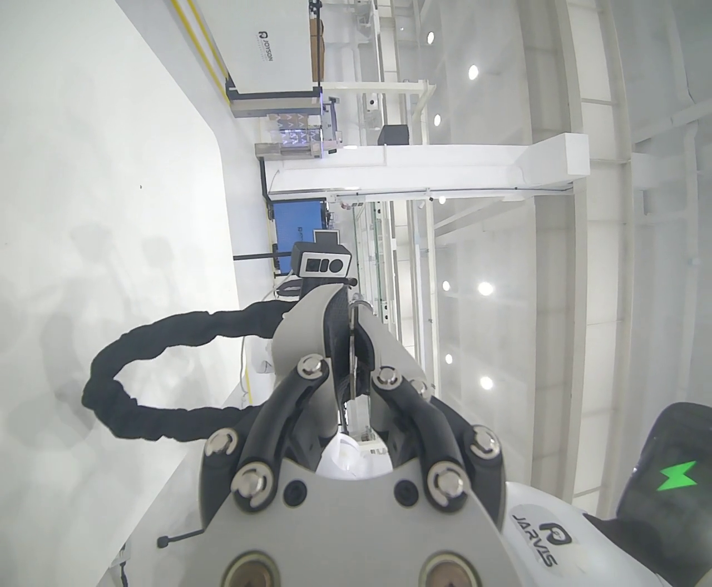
Query: What's the range from the camera to the key at (352, 357)?
a) 0.12 metres
b) 0.49 metres
c) 0.24 metres
Result: a
Query: Quick check: how far is the key at (352, 357) from the spot at (629, 296)?
a) 1.51 metres
b) 2.29 metres
c) 3.47 metres
d) 5.27 metres
Result: d
Query: How far is the spot at (236, 463) to the spot at (257, 145)?
a) 4.73 metres
b) 2.68 metres
c) 8.35 metres
Result: a
Query: How far is the spot at (104, 134) from me, looking through this camera?
a) 1.01 metres
b) 0.52 metres
c) 0.26 metres
d) 0.13 metres
Result: c
Query: Nearer to camera: the spot at (466, 241), or the spot at (236, 463)?
a) the spot at (466, 241)
b) the spot at (236, 463)
Result: b
